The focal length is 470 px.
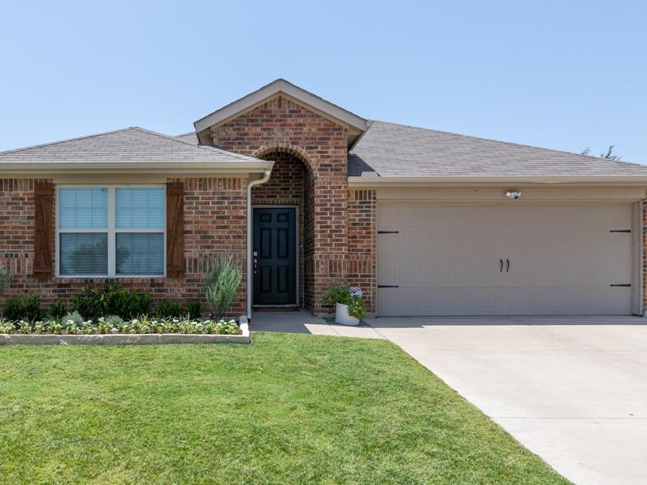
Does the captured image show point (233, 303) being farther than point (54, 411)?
Yes

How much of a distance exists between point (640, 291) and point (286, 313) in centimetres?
702

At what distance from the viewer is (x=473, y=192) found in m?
9.32

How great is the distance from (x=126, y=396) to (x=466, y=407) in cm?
290

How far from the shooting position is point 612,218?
969cm

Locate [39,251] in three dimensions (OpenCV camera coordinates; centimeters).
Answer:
(-461, 15, 759)

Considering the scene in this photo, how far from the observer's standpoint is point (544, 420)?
12.9 ft

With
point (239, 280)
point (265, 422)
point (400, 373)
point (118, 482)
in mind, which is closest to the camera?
point (118, 482)

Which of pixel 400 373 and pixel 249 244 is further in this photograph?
pixel 249 244

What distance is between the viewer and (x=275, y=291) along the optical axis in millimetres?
10498

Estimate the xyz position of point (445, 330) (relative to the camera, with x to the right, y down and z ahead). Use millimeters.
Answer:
(2003, 1453, 7884)

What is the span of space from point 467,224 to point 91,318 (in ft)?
23.1

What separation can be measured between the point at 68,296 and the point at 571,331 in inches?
325

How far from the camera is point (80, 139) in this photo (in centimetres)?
869

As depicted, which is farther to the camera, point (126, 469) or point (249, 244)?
point (249, 244)

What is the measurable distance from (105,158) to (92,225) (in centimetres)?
114

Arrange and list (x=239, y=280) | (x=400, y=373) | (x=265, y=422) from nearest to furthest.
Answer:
1. (x=265, y=422)
2. (x=400, y=373)
3. (x=239, y=280)

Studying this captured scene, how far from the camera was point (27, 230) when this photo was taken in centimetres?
770

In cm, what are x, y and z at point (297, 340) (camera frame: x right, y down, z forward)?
(-36, 132, 636)

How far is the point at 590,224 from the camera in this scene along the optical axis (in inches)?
381

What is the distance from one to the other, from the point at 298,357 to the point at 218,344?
3.76 ft

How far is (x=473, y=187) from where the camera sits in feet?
30.4

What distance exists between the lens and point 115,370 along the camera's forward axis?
4.74 meters
